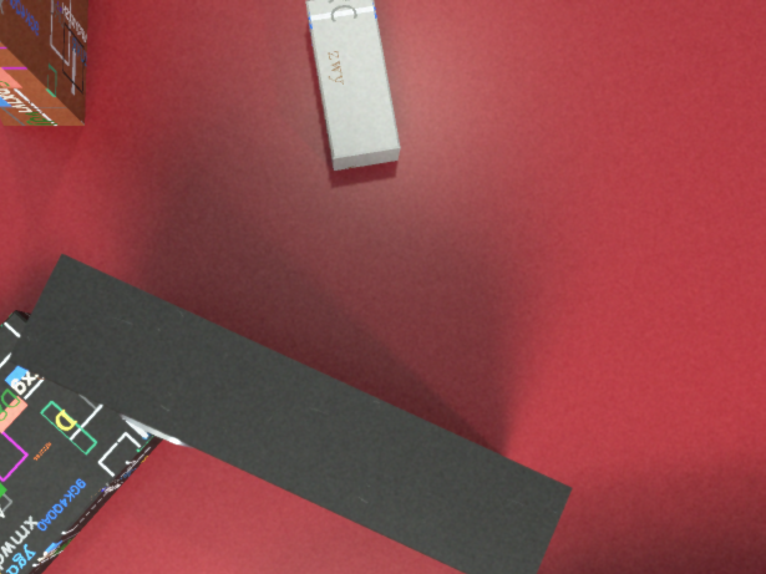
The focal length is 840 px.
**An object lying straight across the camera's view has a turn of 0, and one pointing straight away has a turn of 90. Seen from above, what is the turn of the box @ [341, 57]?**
80 deg

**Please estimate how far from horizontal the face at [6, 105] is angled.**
90 deg

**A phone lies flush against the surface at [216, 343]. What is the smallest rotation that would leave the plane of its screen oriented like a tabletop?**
0 deg

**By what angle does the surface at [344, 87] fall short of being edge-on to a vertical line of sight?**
90 deg

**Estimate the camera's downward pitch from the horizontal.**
83 deg

